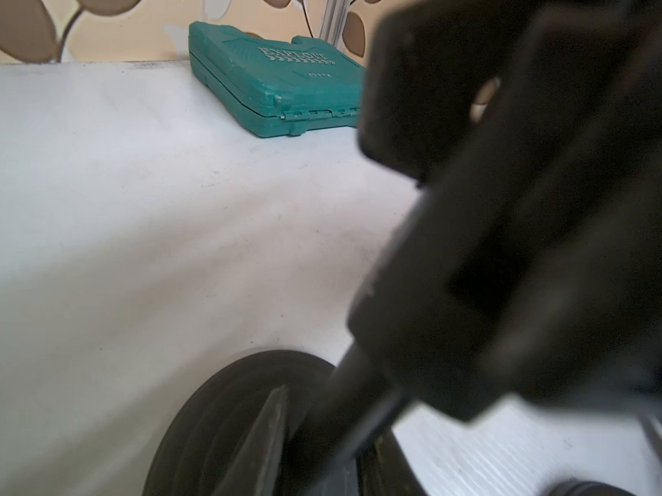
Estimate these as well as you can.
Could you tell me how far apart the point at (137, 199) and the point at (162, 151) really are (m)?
0.069 m
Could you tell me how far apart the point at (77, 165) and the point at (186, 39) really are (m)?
0.314 m
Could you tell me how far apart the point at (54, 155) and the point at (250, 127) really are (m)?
0.174 m
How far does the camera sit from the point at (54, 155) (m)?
0.213 m
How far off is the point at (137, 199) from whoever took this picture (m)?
0.210 m
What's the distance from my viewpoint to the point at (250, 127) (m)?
0.313 m
